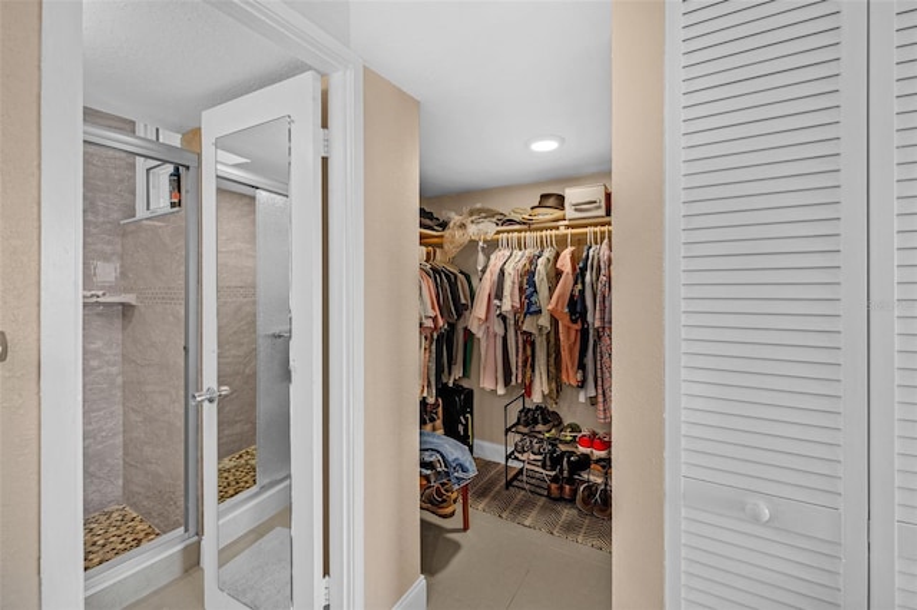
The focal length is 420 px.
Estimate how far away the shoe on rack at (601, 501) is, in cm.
260.0
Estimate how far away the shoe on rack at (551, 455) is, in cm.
289.6
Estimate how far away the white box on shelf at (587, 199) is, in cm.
271.9
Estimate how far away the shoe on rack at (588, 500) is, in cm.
267.2
